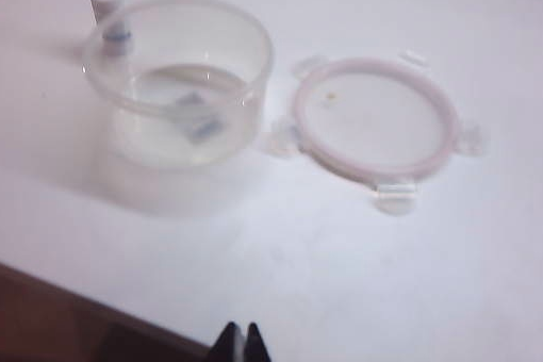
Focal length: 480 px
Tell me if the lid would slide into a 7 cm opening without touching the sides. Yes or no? no
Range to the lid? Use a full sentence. As far as I can tell, the lid is 46.4 cm from the camera.
